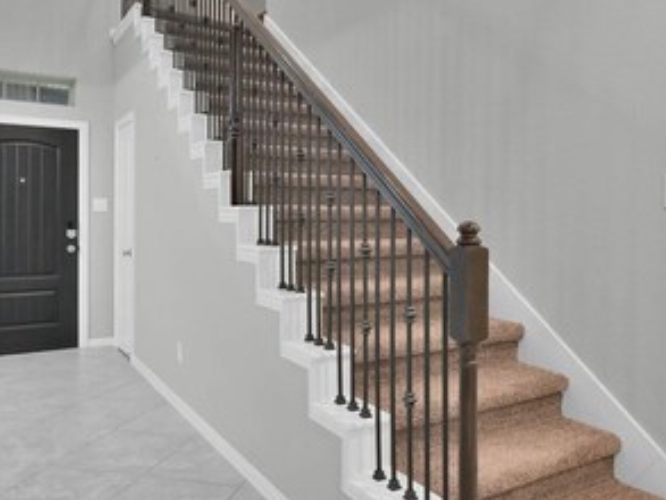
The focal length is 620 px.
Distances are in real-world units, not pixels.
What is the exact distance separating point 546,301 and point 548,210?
42 centimetres

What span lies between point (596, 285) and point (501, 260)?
1.92 ft

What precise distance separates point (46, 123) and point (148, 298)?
2291 mm

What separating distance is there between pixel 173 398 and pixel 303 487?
6.44 ft

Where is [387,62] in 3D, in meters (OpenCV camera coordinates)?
(0.37, -1.21, 3.92)

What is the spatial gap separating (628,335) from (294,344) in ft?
4.41

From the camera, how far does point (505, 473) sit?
7.10ft

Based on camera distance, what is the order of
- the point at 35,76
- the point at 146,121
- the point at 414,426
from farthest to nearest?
the point at 35,76, the point at 146,121, the point at 414,426

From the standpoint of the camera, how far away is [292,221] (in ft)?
8.82

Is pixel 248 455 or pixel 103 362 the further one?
pixel 103 362

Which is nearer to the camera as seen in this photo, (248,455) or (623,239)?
(623,239)

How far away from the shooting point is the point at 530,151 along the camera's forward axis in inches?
112

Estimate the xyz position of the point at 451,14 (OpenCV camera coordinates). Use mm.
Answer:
(671, -1312, 3343)

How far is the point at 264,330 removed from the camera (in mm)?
2753

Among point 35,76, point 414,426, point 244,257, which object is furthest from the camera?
point 35,76

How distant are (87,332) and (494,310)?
171 inches

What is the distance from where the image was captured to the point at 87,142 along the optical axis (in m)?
5.99

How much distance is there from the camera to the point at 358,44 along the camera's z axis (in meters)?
4.23

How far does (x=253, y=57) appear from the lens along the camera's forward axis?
9.90 ft

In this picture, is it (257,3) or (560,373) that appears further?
(257,3)

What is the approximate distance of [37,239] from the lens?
5.91 metres

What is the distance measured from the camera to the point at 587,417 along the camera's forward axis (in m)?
2.59

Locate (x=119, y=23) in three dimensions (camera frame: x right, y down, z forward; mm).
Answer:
(-1967, -2134, 5948)
